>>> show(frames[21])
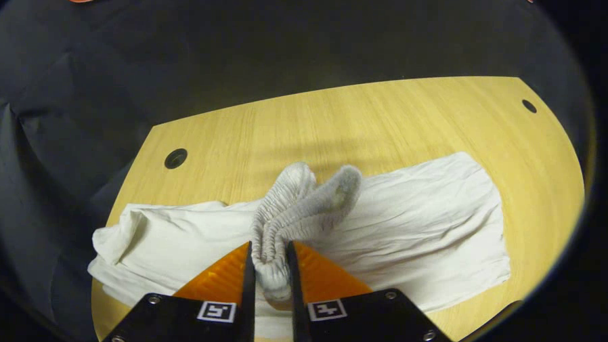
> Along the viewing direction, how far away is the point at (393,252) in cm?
about 20.3 cm
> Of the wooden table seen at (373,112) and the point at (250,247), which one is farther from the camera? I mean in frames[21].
the wooden table seen at (373,112)
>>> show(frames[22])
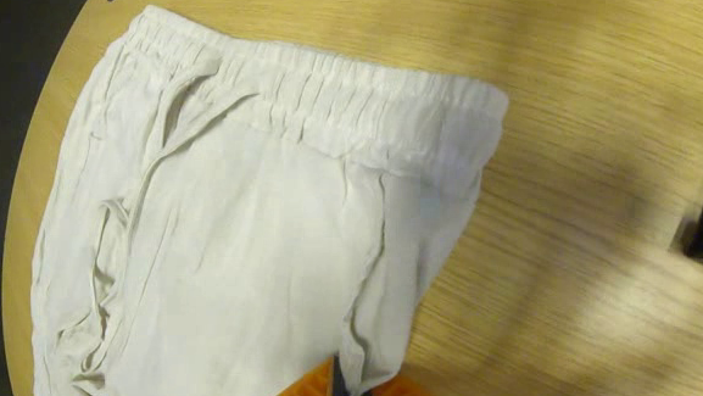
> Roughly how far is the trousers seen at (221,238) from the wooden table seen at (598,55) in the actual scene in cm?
about 18.4 cm
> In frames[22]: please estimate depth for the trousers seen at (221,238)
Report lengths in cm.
about 17.5 cm
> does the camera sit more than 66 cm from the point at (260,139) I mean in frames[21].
no
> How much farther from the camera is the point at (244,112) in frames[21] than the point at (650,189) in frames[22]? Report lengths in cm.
34.3 cm
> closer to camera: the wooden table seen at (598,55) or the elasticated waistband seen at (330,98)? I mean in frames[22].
the wooden table
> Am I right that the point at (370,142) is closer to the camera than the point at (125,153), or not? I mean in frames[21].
yes
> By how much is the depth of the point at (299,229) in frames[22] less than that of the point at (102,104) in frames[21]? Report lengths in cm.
17.5 cm
